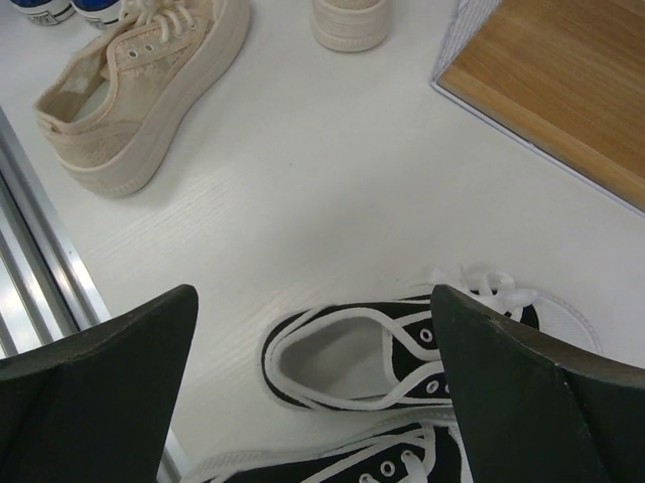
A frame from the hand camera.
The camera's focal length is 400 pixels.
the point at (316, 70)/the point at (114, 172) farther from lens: The point at (316, 70)
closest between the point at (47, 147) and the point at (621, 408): The point at (621, 408)
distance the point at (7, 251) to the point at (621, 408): 17.7 in
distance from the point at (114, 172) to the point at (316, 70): 8.4 in
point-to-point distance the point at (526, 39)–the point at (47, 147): 18.8 in
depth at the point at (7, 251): 14.1 in
